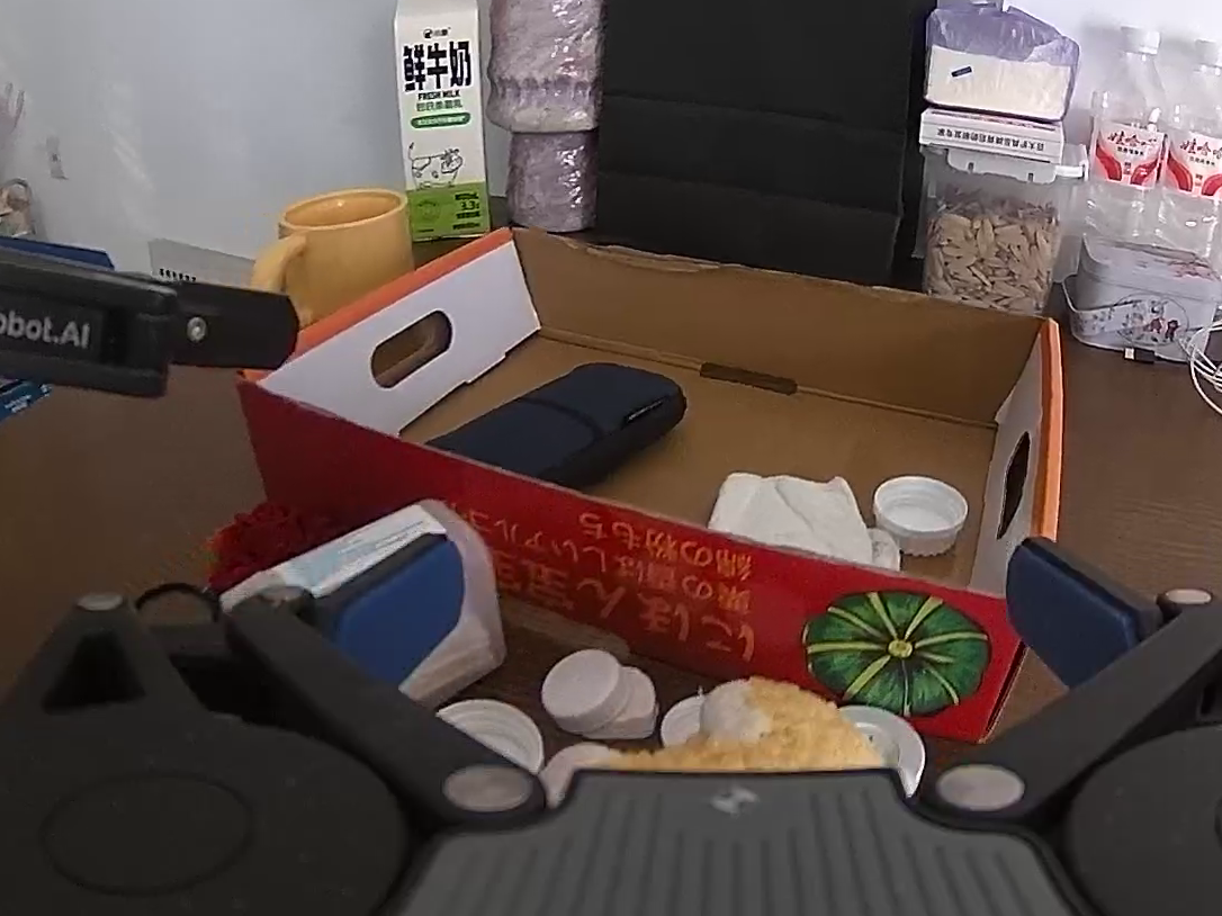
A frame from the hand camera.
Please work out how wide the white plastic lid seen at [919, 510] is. About 4.0 cm
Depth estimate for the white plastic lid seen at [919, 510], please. About 34.9 cm
